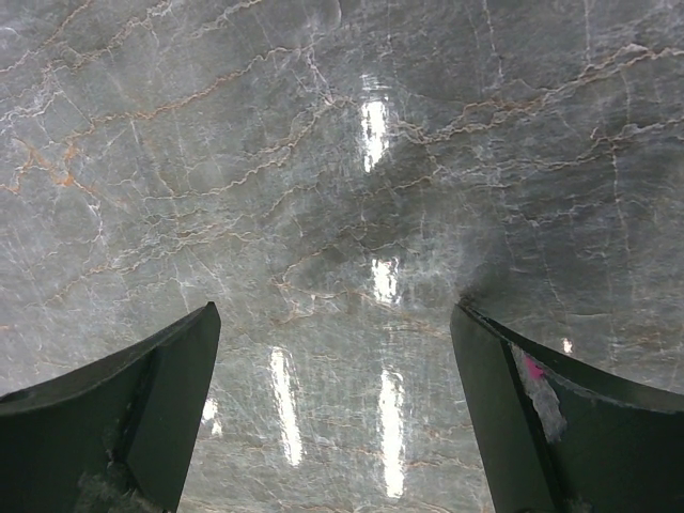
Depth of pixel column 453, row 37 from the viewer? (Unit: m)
0.118 metres from the camera.
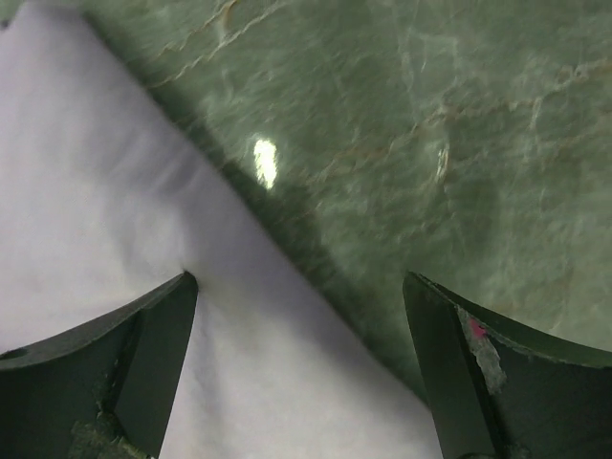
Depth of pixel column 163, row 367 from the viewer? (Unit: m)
0.115 metres from the camera.
